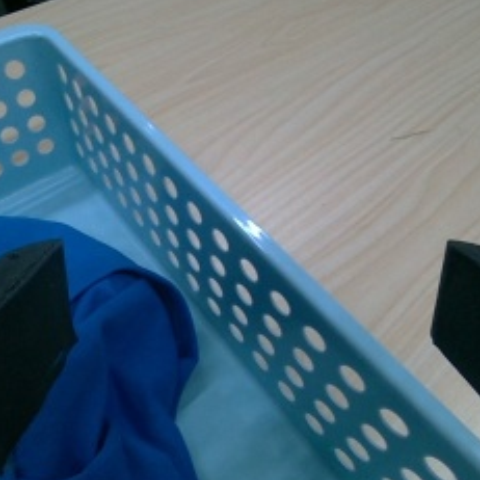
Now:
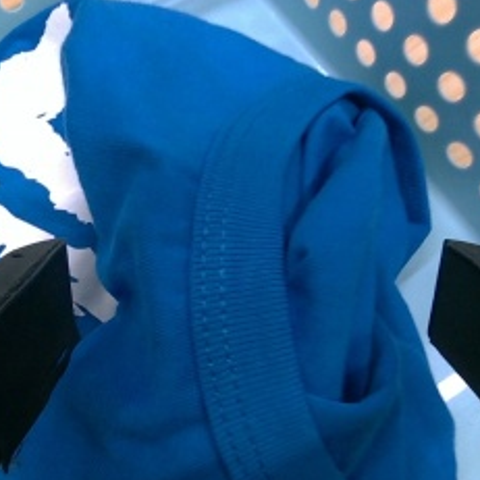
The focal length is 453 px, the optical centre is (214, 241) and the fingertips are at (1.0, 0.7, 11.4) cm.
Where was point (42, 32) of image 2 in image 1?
out of view
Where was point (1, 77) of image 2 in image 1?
out of view
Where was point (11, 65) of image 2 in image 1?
out of view
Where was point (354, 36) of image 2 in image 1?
[163, 227]
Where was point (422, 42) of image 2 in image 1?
[195, 234]
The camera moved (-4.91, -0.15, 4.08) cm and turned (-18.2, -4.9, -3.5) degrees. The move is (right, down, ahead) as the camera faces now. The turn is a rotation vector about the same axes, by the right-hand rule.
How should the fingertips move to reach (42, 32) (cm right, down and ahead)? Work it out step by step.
In image 1: out of view, so can't triangulate
Depth ~ 12.9 cm
Right of the camera = (x - centre x) * depth / focal length = (42 - 214) * 12.9 / 453 = -4.9 cm
Down from the camera = (y - centre y) * depth / focal length = (32 - 241) * 12.9 / 453 = -6.0 cm
Offset = (right, down, depth) - fingertips = (-4.9, -6.0, 12.9) - (1.0, 0.7, 11.4) = (-5.9, -6.7, 1.5) cm
Would the fingertips close on that exact spot? no
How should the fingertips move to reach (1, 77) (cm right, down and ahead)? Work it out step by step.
In image 1: out of view, so can't triangulate
Depth ~ 13.1 cm
Right of the camera = (x - centre x) * depth / focal length = (1 - 214) * 13.1 / 453 = -6.2 cm
Down from the camera = (y - centre y) * depth / focal length = (77 - 241) * 13.1 / 453 = -4.7 cm
Offset = (right, down, depth) - fingertips = (-6.2, -4.7, 13.1) - (1.0, 0.7, 11.4) = (-7.2, -5.4, 1.7) cm
Would the fingertips close on that exact spot? no
